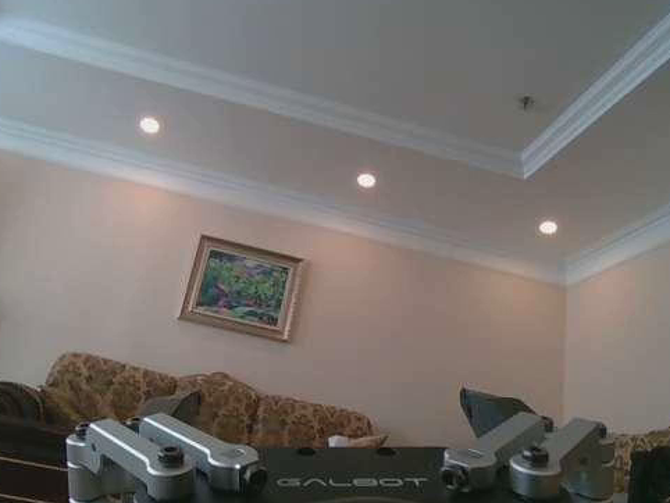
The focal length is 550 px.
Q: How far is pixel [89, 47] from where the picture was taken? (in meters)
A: 3.061 m
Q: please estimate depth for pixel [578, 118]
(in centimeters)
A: 303.9 cm
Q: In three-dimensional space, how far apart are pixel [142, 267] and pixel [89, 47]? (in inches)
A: 56.1 in
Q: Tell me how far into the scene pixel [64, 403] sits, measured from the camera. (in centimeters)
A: 259.4 cm
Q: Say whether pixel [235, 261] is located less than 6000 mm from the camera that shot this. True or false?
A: True
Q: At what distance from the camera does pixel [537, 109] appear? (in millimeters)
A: 3082 mm
